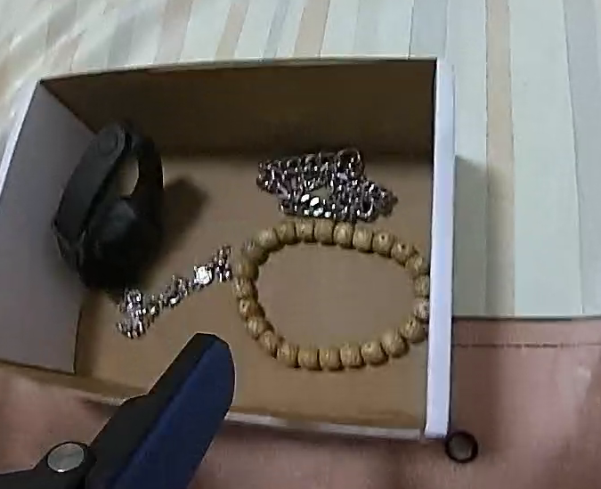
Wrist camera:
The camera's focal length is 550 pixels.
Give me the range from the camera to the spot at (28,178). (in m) Roughly 0.216 meters.
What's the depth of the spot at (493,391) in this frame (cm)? Approximately 20.0 centimeters.
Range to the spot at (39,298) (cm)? Approximately 22.6 centimeters.
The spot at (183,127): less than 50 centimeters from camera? yes
